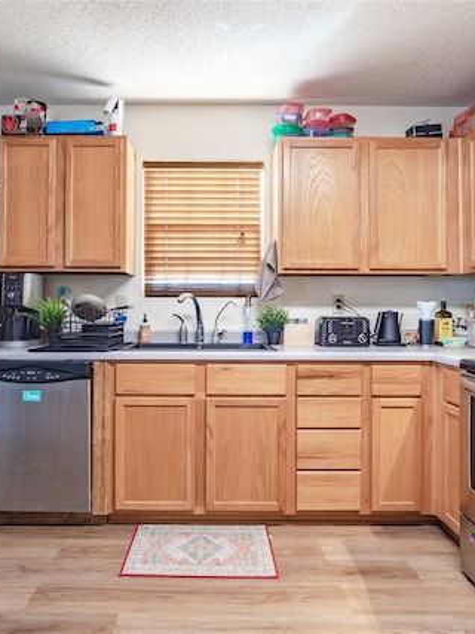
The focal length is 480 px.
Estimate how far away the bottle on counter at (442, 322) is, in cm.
304.9
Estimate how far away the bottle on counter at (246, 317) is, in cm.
319.7
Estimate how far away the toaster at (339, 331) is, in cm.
297.5
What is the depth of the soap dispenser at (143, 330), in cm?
310.7
